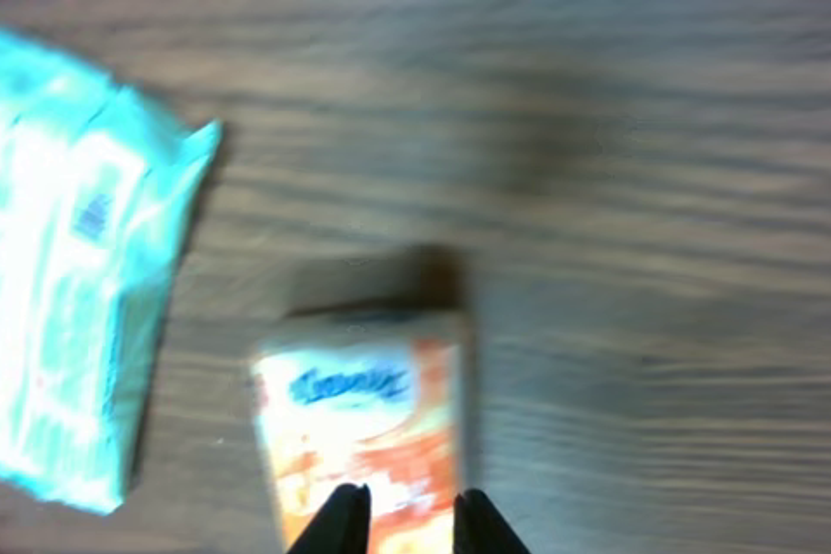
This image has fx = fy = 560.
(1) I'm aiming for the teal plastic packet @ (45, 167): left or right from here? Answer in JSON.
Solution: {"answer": "left"}
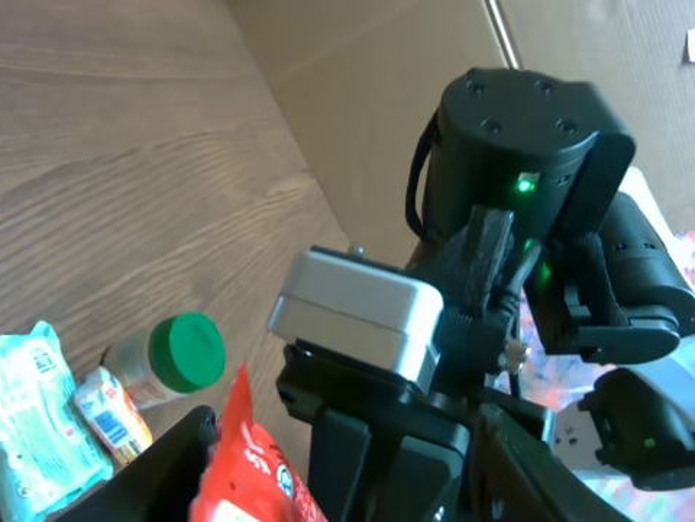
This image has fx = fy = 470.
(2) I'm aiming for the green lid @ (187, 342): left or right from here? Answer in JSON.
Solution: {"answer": "left"}
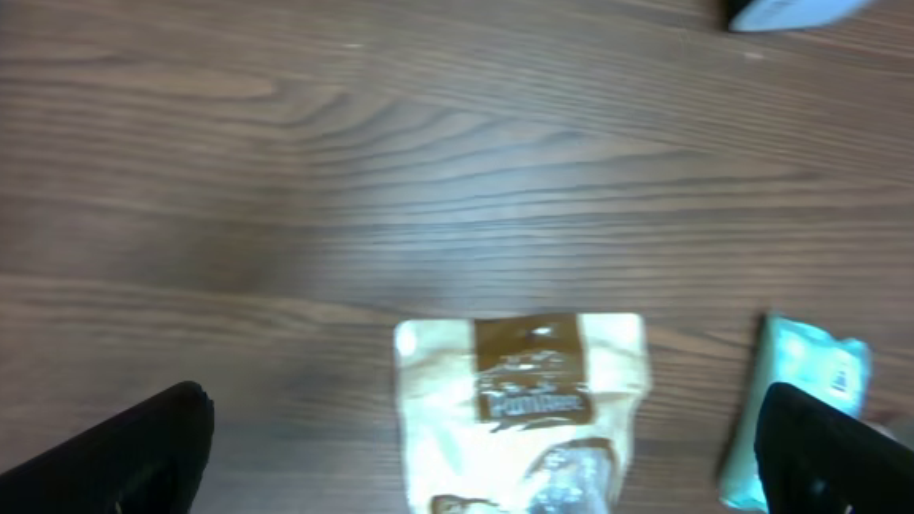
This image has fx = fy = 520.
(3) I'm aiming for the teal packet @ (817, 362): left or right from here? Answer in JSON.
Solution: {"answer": "right"}
